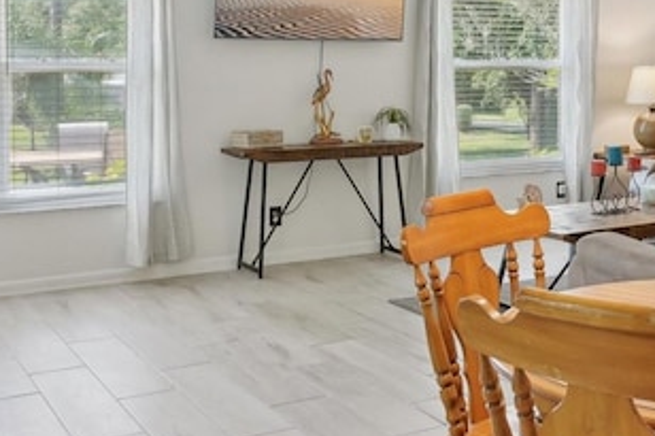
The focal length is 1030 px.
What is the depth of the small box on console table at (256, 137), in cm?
616.4
